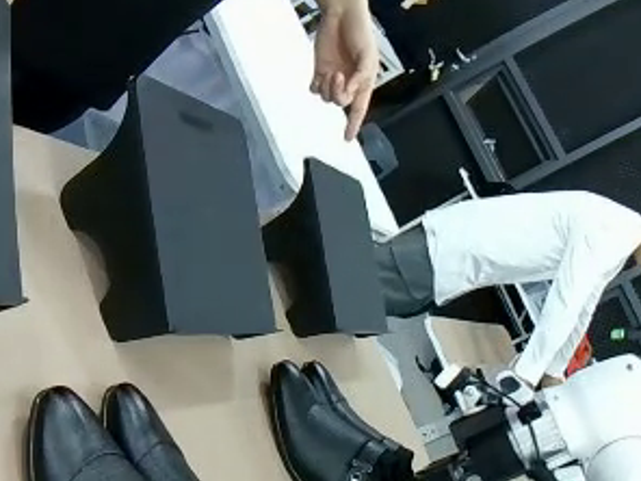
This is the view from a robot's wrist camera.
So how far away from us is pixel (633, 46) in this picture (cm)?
Around 476.8 cm
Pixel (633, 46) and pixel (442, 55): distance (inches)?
Around 51.3 in
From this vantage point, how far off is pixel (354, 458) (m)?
Around 0.850 m
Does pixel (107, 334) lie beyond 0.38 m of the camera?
Yep
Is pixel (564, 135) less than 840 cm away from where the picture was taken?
Yep
